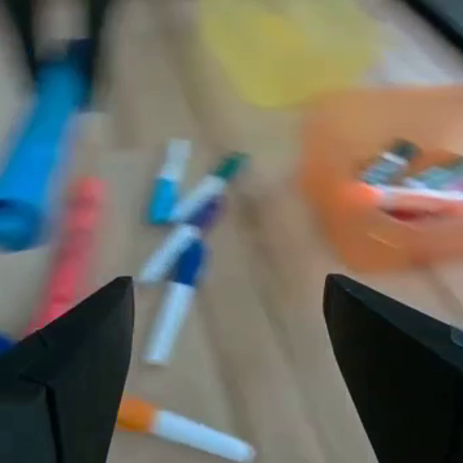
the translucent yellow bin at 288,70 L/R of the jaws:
right
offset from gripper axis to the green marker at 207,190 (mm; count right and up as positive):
[-3, -30]
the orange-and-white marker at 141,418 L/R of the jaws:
left
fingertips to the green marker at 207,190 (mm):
210
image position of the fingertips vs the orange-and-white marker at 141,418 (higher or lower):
higher
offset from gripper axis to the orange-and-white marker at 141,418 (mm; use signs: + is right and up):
[-39, -111]
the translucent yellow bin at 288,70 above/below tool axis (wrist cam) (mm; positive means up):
54
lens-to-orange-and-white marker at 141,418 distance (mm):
215
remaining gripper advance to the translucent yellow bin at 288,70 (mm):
291
